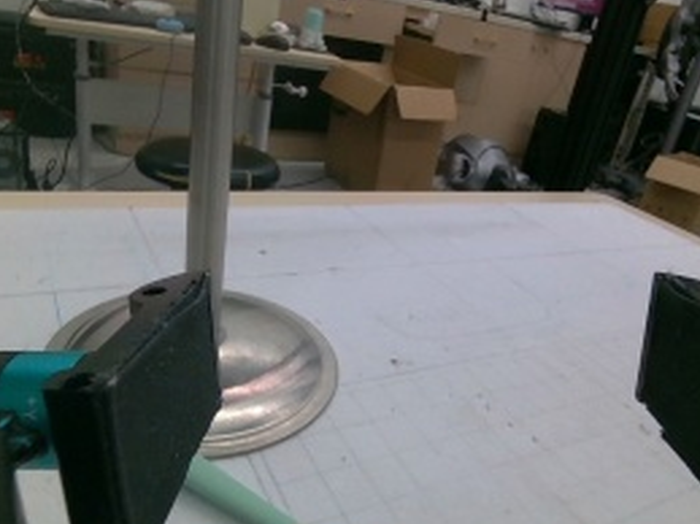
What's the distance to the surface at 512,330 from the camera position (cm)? About 40.3 centimeters
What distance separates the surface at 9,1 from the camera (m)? About 2.764 meters
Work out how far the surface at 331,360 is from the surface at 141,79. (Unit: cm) About 241.2 centimeters
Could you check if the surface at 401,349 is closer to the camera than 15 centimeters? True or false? False
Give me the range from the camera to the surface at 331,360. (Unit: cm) About 33.2 centimeters
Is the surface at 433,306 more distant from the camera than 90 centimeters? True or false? False
